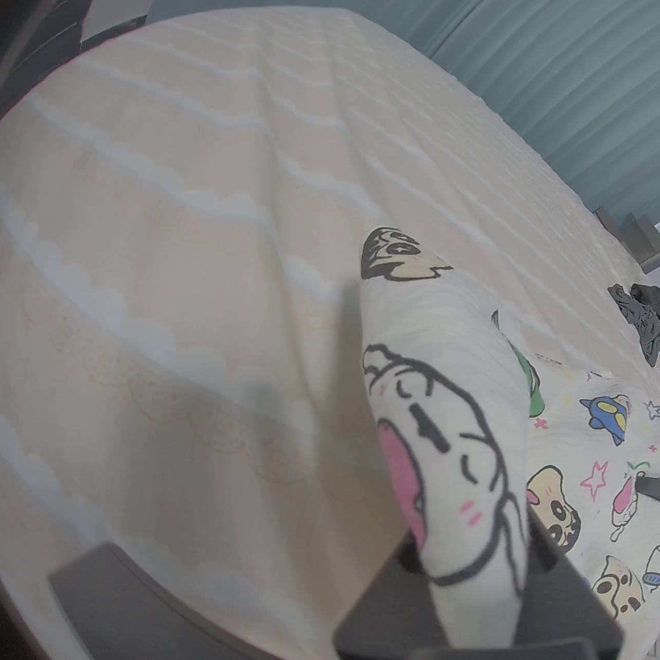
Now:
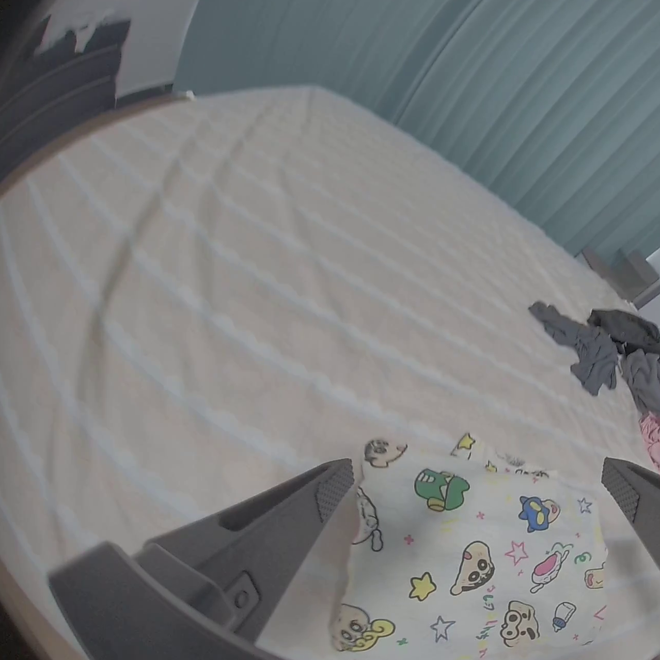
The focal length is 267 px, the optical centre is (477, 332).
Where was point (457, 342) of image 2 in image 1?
[601, 338]
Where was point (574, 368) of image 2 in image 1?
[641, 345]
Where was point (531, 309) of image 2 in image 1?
[610, 291]
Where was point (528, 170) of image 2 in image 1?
[561, 128]
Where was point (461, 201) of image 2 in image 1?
[530, 167]
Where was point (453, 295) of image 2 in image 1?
[581, 287]
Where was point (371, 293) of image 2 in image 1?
[553, 297]
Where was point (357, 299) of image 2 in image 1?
[552, 307]
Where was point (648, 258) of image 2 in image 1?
[657, 226]
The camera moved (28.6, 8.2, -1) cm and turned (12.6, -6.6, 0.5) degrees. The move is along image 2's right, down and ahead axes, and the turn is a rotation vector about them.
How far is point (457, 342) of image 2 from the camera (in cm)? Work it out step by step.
Same point in image 1: (601, 338)
Lens distortion: too large to triangulate
Depth by eye ≈ 39.5 cm
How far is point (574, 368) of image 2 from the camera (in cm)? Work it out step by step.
Same point in image 1: (641, 345)
Lens distortion: too large to triangulate
Depth by eye ≈ 56.6 cm
